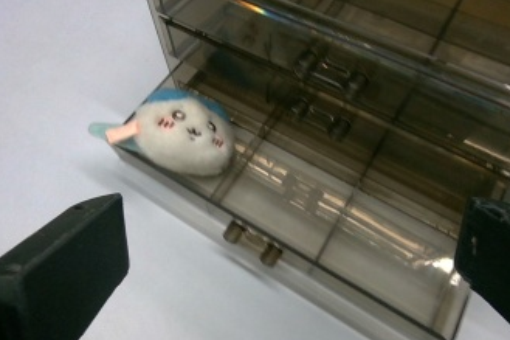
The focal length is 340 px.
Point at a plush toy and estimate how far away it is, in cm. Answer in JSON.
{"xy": [177, 129], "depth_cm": 19.6}
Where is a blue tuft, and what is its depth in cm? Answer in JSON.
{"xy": [163, 93], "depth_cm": 20.8}
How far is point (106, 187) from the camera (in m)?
0.227
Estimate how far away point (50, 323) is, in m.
0.061
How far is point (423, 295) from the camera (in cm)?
19.2
